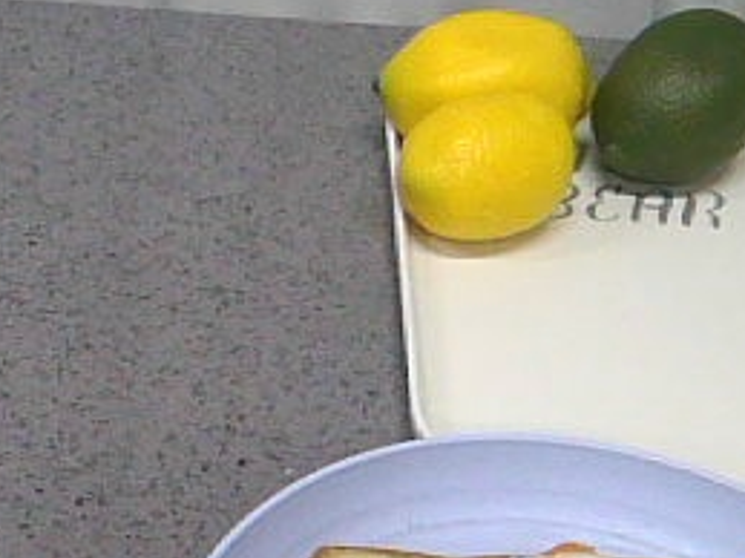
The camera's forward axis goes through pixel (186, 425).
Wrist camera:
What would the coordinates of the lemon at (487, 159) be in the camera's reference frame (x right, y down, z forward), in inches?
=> (4.5, -4.0, 21.2)
